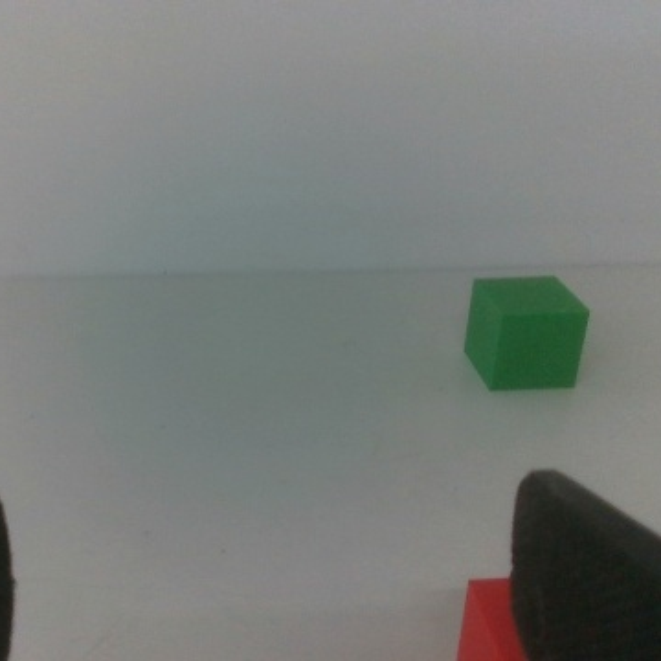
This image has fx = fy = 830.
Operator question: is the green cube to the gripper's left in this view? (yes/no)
no
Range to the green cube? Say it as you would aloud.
forty-seven centimetres
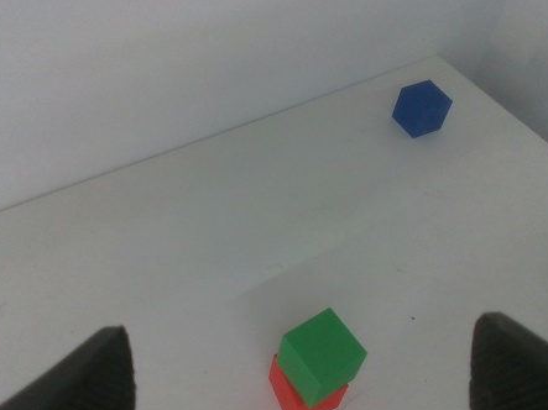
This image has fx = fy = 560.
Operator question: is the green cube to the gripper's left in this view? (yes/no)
no
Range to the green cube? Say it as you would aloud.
forty-four centimetres
